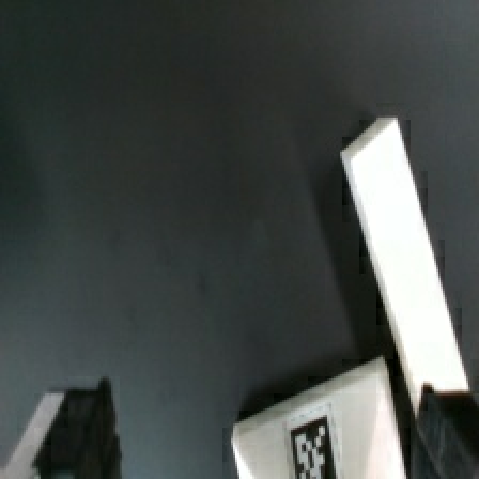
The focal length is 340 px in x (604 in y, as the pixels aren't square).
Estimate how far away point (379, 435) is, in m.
0.167
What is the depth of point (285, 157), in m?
0.175
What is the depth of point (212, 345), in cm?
19.1
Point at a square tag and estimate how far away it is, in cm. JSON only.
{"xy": [321, 435], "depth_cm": 17.3}
